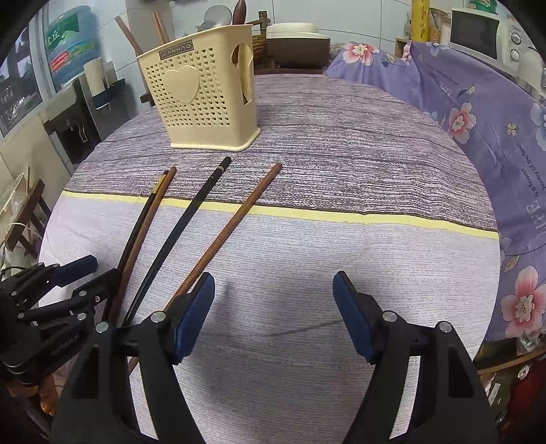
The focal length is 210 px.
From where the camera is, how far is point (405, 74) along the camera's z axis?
1.796 ft

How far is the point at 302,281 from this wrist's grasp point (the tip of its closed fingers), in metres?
0.023

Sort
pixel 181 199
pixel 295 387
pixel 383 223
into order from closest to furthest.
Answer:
pixel 295 387, pixel 383 223, pixel 181 199

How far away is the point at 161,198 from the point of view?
0.682ft

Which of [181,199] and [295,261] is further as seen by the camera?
[181,199]

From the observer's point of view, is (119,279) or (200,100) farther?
(200,100)

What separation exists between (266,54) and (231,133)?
0.772m

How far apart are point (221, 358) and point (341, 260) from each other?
0.355 feet

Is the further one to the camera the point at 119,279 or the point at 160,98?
the point at 160,98

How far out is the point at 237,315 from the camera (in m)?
0.129

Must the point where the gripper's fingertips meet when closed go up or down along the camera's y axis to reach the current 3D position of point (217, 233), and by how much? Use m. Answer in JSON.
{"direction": "up", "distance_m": 0.025}

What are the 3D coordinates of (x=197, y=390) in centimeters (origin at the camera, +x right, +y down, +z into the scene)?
(-4.9, 10.9, 9.4)

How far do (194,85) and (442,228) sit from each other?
296 millimetres

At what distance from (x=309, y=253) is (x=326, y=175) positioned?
3.70 inches

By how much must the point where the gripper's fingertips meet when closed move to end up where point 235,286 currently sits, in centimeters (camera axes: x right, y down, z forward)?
(-2.8, 1.1, 1.4)

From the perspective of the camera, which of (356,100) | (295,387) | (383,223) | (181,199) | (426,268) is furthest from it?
(356,100)

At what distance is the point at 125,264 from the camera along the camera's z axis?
15.4 cm

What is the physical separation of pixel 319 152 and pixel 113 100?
102.8 cm

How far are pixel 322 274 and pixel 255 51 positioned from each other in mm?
882

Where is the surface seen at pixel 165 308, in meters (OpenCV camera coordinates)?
(-0.081, 0.066, 0.131)

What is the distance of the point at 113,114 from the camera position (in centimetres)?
68.4

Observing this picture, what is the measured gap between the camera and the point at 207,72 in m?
0.171

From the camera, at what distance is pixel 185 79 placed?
0.182 m

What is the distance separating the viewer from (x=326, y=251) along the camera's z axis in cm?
15.4

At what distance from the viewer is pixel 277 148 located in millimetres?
249

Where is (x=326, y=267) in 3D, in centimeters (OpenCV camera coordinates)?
(3.8, 3.4, 14.6)

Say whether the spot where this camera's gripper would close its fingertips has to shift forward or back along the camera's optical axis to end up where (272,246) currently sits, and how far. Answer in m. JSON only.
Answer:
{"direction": "forward", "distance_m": 0.033}
